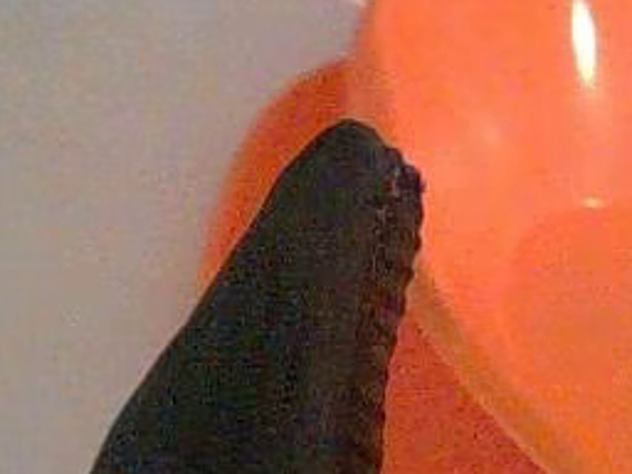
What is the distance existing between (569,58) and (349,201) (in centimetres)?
15.9

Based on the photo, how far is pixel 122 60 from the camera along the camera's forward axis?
0.788ft

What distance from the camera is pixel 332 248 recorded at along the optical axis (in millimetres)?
80

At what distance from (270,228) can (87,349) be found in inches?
4.42

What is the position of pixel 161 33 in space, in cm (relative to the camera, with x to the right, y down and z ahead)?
(-3.8, -5.0, 25.2)

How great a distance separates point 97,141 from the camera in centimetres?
22.1

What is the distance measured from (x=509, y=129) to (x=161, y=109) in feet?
0.26

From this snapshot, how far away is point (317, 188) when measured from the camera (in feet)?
0.29

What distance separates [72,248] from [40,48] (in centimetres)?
5.9

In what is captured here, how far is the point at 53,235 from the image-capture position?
0.20 metres

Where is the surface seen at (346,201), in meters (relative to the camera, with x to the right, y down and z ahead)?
(0.003, -0.003, 0.087)

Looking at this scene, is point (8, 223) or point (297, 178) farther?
point (8, 223)

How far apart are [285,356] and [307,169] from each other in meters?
0.03

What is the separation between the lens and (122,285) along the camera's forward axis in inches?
7.83

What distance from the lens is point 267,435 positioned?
0.07 meters

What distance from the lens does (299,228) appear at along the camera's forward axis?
0.08 m

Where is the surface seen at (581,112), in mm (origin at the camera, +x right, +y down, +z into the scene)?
(64, -29, 233)

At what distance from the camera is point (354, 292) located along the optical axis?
77 millimetres

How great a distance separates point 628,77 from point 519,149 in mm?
36
